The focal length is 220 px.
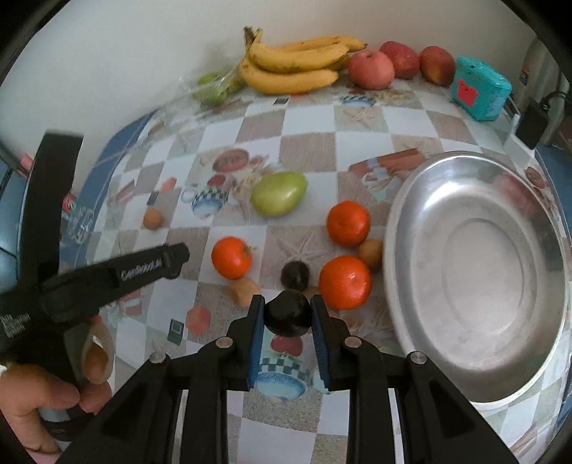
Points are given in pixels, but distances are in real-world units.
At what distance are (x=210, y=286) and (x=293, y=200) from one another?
4.51 inches

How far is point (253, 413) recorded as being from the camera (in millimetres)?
148

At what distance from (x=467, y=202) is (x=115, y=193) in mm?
549

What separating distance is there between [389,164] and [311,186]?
0.291 ft

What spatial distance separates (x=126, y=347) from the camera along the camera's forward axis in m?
0.20

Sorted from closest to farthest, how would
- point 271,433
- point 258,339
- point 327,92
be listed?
point 258,339 < point 271,433 < point 327,92

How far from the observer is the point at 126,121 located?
0.47 metres

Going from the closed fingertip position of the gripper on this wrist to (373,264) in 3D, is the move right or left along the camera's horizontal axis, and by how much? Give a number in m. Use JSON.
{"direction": "right", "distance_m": 0.065}

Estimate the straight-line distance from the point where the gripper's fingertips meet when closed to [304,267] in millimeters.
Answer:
47

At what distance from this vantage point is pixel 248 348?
77mm

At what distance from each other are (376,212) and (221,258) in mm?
143

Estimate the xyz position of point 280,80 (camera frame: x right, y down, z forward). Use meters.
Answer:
(-0.008, -0.257, 0.271)

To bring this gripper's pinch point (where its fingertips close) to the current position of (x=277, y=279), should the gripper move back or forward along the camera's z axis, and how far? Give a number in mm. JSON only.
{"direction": "forward", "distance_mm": 61}

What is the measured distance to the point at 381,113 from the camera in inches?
9.08

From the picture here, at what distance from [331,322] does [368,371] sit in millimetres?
34

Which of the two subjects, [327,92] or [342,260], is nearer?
[342,260]

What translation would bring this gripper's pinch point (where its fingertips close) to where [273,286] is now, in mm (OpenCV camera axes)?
(-11, -1, 60)

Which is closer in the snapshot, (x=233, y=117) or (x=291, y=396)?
(x=291, y=396)

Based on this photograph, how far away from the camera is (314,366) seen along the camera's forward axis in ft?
0.51

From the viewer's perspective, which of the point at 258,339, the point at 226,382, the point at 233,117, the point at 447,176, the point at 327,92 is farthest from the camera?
the point at 233,117

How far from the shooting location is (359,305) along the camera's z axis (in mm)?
144

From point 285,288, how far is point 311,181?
11.3cm

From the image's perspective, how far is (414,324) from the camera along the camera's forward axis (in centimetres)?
13.9

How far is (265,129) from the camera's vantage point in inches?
10.46

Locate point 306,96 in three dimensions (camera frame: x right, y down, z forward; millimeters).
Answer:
(33, -228, 278)

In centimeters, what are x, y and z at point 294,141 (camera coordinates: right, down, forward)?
(1.2, -12.5, 24.3)

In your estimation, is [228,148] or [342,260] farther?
[228,148]
